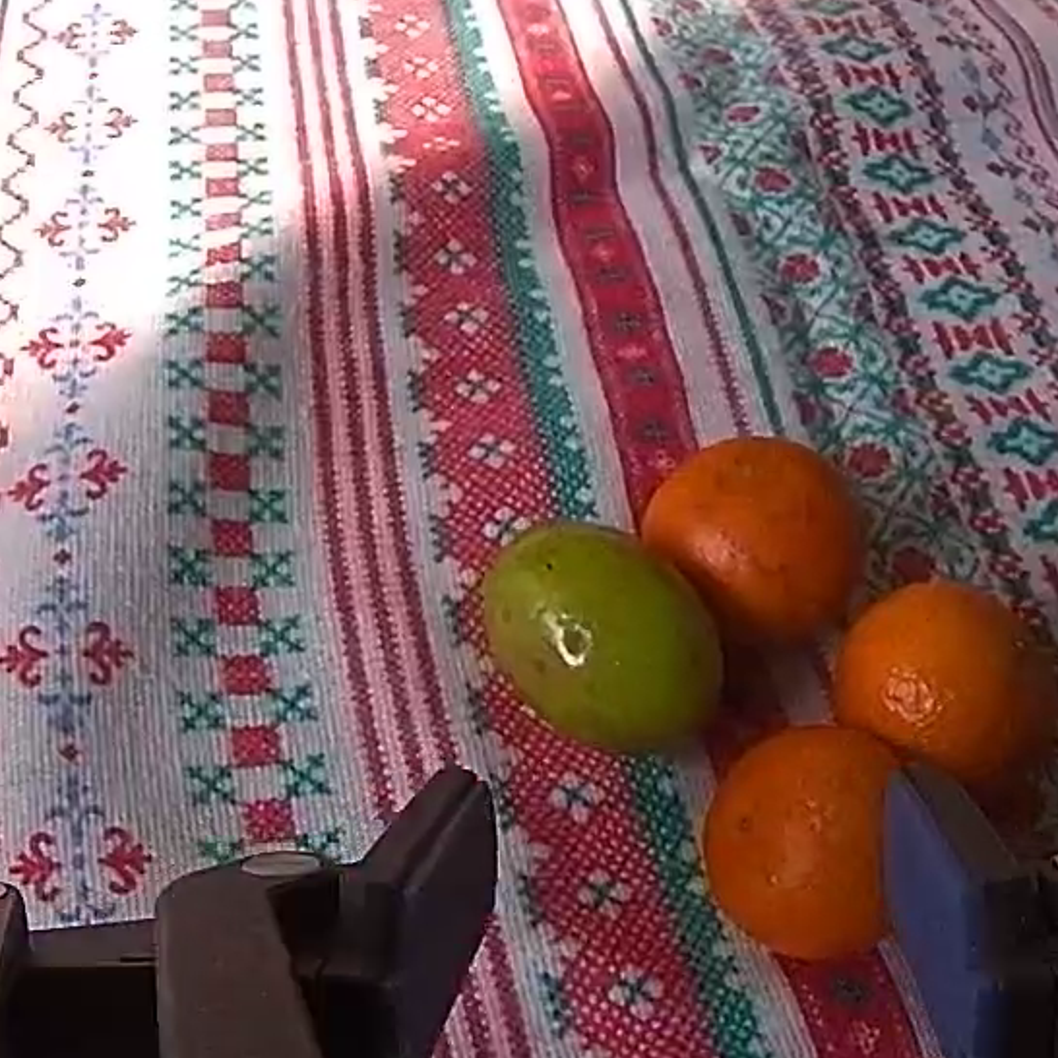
> Taking the cloth at 82,239 as the fixed target, in which direction, right or left, must the green fruit at 599,632 travel within the frame?
left
> Is the green fruit at 599,632 less than 0.06 m in width? (Y/N)
Y
> If the green fruit at 599,632 were slid to the cloth at 82,239, which way would it move in the image, down or up?
up
